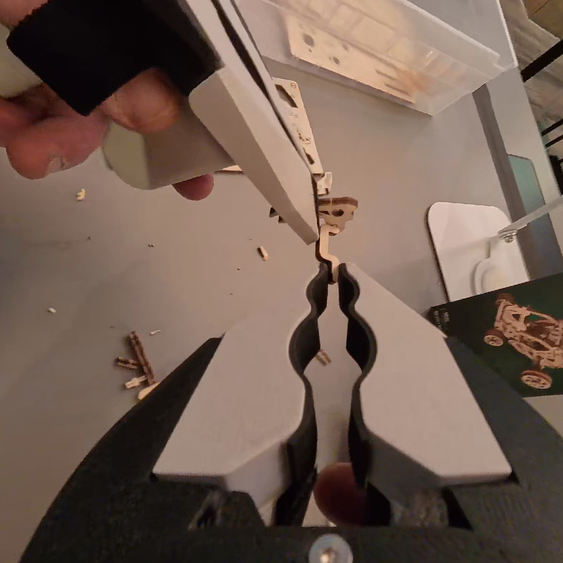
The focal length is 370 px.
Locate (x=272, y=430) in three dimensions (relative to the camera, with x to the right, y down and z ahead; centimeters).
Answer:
(-0.1, 2.9, 7.0)

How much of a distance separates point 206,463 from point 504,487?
0.169 ft

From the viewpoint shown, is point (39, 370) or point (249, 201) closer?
point (39, 370)

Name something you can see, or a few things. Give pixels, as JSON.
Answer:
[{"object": "clear tray", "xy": [370, 20]}]

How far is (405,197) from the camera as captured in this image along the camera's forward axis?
382 mm

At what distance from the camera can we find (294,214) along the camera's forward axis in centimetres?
13.7

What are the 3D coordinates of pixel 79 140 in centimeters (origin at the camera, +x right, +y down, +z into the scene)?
(-6.9, -4.9, 14.5)

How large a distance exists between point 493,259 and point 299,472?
16.81 inches

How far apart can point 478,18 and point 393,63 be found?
0.464 ft

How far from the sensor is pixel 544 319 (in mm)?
263

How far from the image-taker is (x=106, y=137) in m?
0.14

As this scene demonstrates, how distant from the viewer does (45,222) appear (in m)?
0.23

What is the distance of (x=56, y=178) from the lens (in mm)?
242

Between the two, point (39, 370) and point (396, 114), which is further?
point (396, 114)

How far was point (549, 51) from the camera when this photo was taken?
145.7cm

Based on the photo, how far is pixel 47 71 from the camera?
0.11 meters

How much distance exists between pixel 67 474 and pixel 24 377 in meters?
0.05

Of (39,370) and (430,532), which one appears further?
(39,370)
